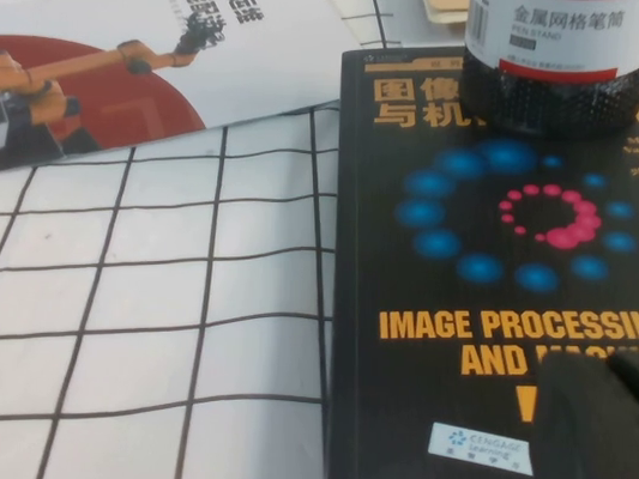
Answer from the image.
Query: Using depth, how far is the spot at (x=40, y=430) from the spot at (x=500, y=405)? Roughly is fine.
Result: Around 0.15 m
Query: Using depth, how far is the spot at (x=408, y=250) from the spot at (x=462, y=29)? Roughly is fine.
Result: Around 0.24 m
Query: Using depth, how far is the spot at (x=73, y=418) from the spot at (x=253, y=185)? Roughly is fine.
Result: Around 0.14 m
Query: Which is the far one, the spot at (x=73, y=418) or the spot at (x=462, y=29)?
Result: The spot at (x=462, y=29)
